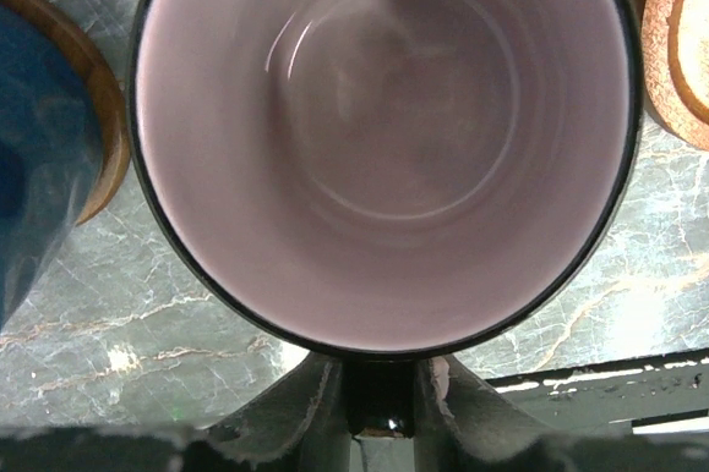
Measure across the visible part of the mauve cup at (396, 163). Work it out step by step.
Physical size ≈ 8.7 cm
Edges: (136, 163), (631, 163)
Size in the image = 631 - 136 = 495 px
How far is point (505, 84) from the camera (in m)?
0.13
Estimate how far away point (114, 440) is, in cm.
3.4
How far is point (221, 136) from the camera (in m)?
0.11
